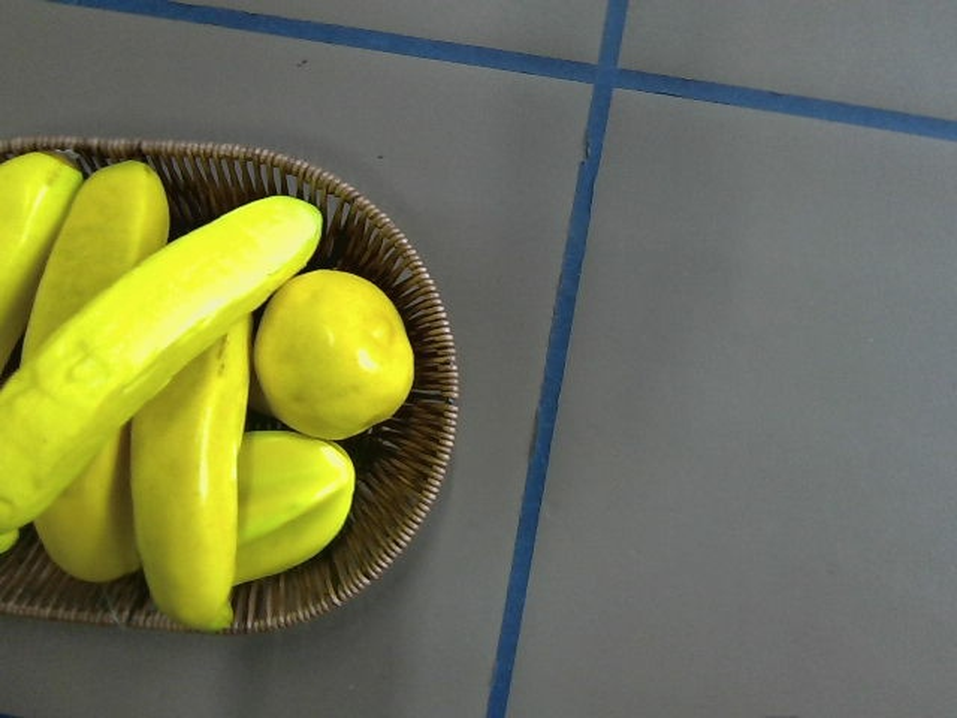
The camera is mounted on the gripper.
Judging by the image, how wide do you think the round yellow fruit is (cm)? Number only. 6.5
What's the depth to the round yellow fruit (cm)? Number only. 28.3
